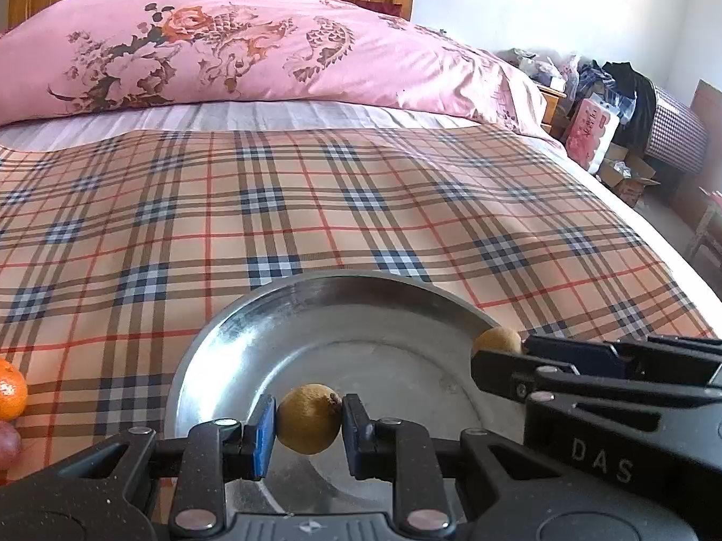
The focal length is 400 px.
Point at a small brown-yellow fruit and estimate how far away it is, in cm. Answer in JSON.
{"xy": [310, 410], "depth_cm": 13.8}
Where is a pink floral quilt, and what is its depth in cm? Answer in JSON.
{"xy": [100, 51], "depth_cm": 52.8}
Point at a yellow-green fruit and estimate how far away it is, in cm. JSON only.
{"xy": [497, 337], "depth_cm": 16.5}
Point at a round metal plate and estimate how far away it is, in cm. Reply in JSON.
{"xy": [390, 340], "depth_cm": 25.7}
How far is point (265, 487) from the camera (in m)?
0.181
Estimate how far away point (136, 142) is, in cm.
45.8
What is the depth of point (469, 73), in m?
0.806
